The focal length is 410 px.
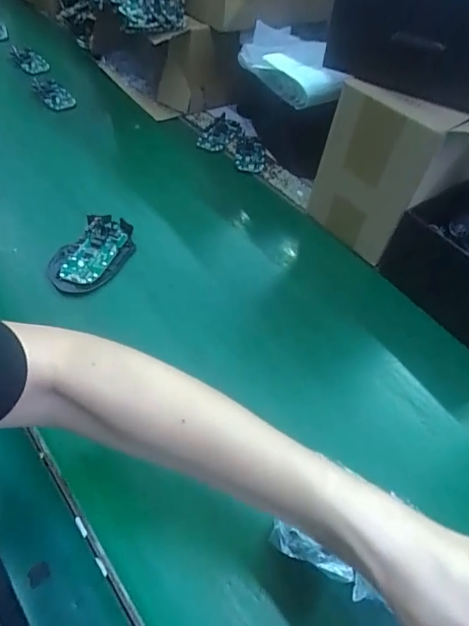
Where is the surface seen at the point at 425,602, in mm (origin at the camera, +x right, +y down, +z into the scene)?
(73, 110, 157)

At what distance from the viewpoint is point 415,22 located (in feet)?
1.346

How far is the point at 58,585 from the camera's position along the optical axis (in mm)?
284

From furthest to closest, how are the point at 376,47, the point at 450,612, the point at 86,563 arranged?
the point at 376,47
the point at 86,563
the point at 450,612

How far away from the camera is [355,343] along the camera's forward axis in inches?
18.13

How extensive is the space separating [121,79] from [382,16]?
0.491 metres

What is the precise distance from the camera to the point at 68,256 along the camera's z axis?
18.28 inches

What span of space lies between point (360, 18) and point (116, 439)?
0.440m

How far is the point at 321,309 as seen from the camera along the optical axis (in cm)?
47.1

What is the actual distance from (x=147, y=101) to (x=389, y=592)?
72.6 cm

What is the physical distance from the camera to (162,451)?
21.6 centimetres

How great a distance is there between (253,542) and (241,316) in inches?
9.50

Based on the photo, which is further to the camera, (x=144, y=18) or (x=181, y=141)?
(x=181, y=141)

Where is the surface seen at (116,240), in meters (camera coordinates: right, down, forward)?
(-0.139, -0.085, 0.484)

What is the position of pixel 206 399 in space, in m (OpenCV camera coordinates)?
(-0.015, 0.047, 0.221)

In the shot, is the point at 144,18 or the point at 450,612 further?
the point at 144,18

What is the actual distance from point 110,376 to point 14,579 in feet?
0.604

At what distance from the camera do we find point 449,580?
0.515ft

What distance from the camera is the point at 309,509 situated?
18.4 centimetres

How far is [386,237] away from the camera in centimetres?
46.2

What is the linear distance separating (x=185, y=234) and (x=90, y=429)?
0.327 m

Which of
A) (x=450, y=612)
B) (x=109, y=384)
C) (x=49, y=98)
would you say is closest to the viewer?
(x=450, y=612)

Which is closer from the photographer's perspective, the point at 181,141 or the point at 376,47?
the point at 376,47
